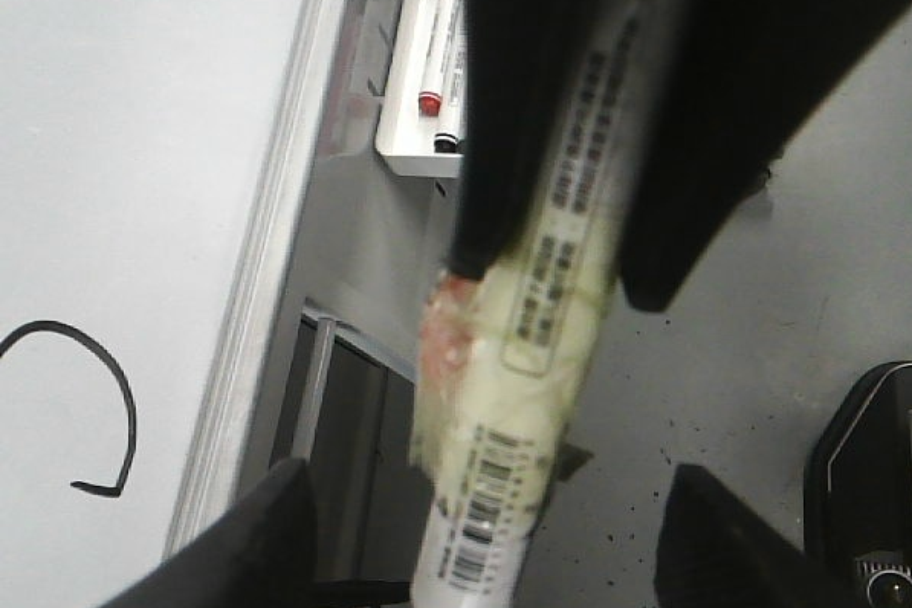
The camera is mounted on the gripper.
Input: The whiteboard at column 144, row 71: how far in front of the fingers, along the direction the hand points?
[A] 292mm
[B] 185mm
Output: [B]
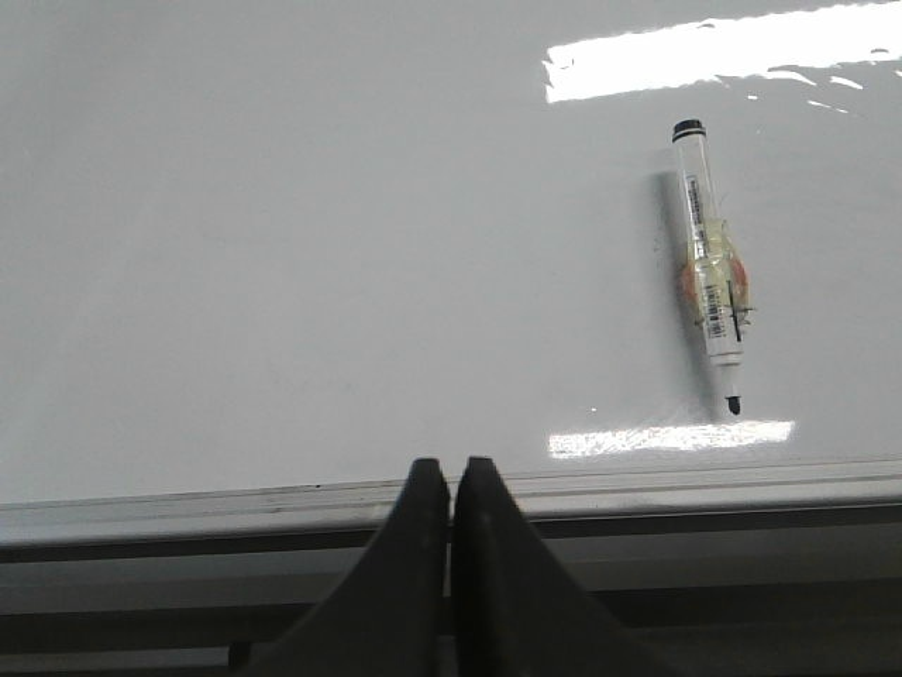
Input: The marker at column 719, row 274: how far in front of the fingers, along the direction the hand points?
[A] 349mm
[B] 196mm
Output: [B]
